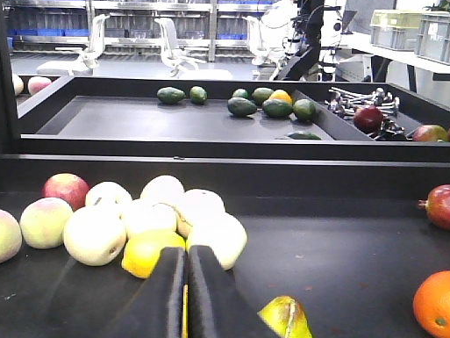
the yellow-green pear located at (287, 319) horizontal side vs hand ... right
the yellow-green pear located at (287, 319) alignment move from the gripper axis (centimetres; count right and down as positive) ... 9.8, 20.4
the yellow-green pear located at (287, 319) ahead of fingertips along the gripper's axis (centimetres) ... 22.7
